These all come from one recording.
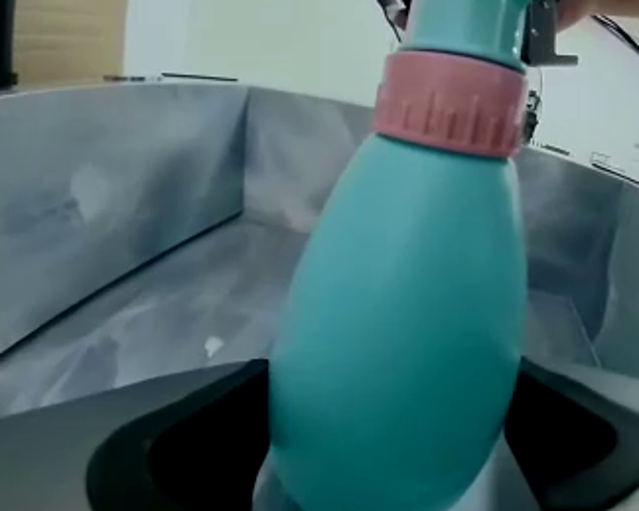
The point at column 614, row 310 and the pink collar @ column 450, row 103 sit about 23 cm from each other.
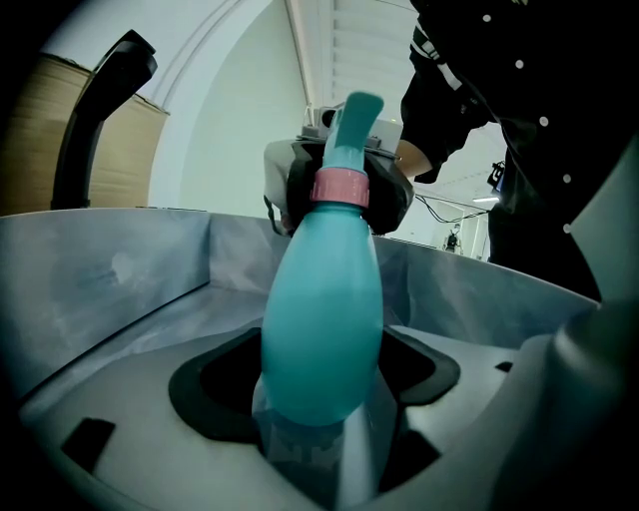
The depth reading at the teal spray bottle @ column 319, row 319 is 6 cm.
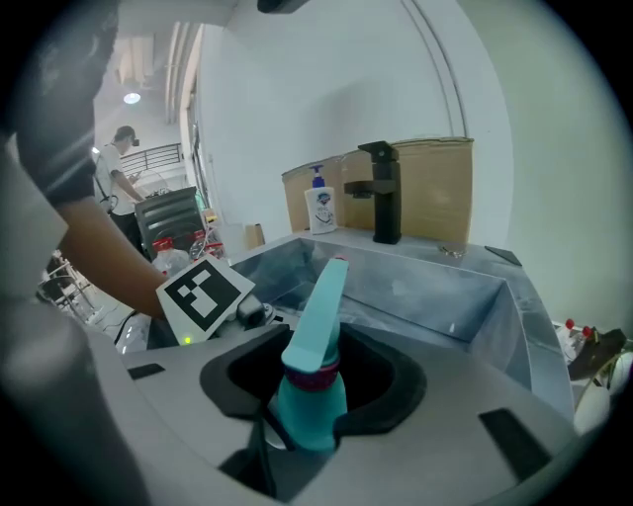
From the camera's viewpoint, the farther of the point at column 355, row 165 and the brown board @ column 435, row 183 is the point at column 355, row 165.
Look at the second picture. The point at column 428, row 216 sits 346 cm from the camera.
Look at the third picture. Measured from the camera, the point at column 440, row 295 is 19 cm away.
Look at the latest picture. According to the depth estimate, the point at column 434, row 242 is 25 cm from the camera.
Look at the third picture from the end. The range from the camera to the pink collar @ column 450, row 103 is 5 cm.
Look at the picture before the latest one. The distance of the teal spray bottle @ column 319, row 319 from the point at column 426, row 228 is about 456 cm.
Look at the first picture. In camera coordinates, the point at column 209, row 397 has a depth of 6 cm.
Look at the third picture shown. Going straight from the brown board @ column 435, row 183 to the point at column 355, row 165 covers 20 cm.
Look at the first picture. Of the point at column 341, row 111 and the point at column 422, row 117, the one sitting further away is the point at column 341, row 111.
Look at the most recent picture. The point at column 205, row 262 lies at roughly 13 cm from the camera.
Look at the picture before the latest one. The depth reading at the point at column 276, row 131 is 107 cm.
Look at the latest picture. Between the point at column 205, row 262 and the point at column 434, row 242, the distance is 37 cm.
